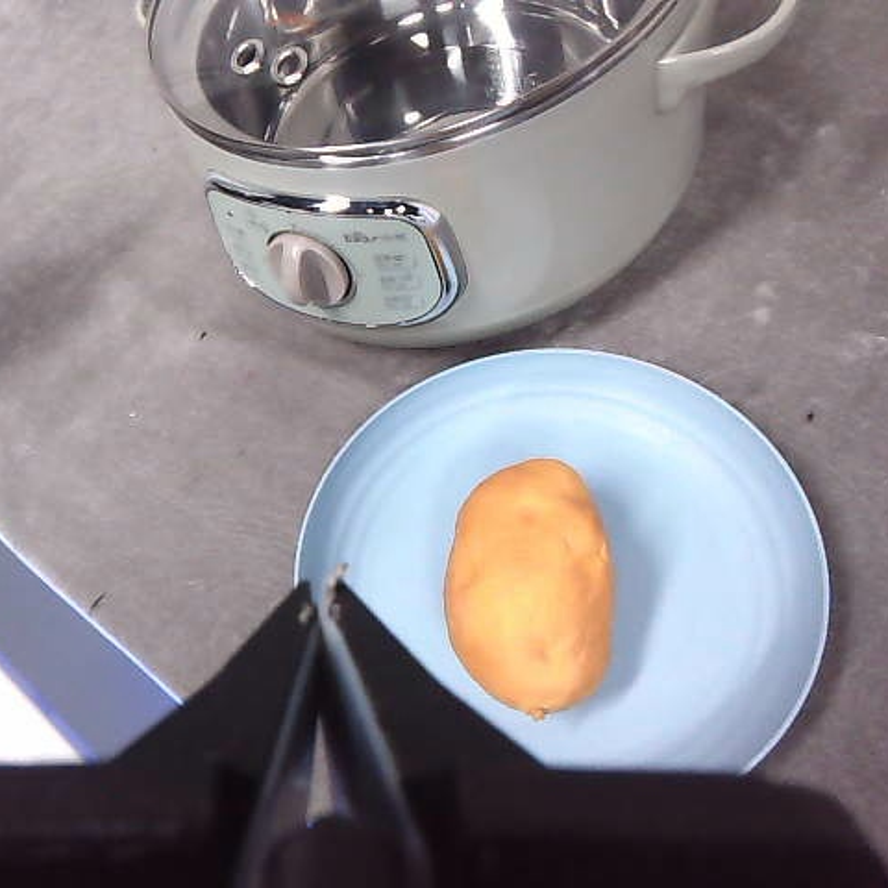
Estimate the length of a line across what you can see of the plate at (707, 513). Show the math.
Actual size ~ 19.7 cm
Edge pixels: (394, 400), (800, 708)
Size in the image = sqrt((800 - 394)**2 + (708 - 400)**2) = 510 px
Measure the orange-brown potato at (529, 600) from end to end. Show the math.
Actual size ~ 9.2 cm
Edge pixels: (529, 461), (529, 713)
Size in the image = 713 - 461 = 252 px
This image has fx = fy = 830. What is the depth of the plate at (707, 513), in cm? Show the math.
Distance = focal length * actual size / size in the image = 830 * 19.7 / 510 = 32.1 cm
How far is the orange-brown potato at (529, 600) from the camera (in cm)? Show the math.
Distance = focal length * actual size / size in the image = 830 * 9.2 / 252 = 30.3 cm
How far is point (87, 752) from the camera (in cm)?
36.9
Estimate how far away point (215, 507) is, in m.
0.41
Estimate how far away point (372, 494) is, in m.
0.38
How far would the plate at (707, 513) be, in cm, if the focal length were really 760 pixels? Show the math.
Distance = focal length * actual size / size in the image = 760 * 19.7 / 510 = 29.4 cm
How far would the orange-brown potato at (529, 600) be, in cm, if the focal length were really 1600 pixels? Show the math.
Distance = focal length * actual size / size in the image = 1600 * 9.2 / 252 = 58.4 cm
